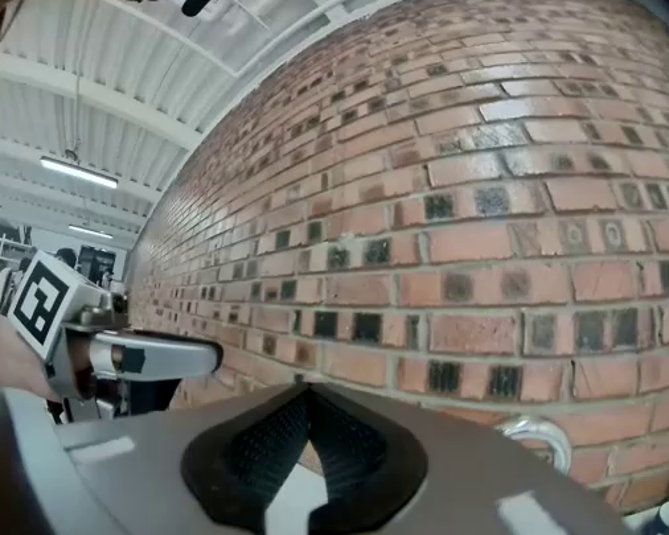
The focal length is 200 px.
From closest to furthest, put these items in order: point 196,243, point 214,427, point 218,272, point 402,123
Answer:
1. point 214,427
2. point 402,123
3. point 218,272
4. point 196,243

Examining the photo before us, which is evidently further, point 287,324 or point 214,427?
point 287,324

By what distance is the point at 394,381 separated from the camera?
0.260m

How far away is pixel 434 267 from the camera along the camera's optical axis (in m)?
0.276

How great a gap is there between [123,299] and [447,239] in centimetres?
455.7

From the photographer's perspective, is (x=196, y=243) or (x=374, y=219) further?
(x=196, y=243)

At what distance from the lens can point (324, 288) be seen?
0.363 m

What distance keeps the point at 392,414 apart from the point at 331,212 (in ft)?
1.222

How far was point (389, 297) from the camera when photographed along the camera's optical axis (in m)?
0.299

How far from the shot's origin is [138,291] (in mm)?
1781

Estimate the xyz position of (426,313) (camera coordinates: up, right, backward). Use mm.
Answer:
(-62, 129, -265)

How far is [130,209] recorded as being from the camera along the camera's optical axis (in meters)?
2.906

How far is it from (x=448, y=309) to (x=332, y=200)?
292 millimetres

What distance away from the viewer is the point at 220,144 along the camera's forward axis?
986 mm

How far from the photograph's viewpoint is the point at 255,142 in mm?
692

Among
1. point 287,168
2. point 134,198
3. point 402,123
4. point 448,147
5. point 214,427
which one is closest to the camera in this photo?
point 214,427

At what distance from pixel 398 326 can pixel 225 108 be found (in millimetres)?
2348

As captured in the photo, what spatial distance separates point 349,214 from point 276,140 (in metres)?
0.449

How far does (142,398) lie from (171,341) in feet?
0.282

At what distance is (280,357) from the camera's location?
0.376m

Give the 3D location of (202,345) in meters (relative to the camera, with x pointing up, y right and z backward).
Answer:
(-0.062, -0.106, -0.133)

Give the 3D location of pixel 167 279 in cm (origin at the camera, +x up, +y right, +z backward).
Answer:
(-5.3, -101.5, -97.3)

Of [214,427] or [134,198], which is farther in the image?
[134,198]
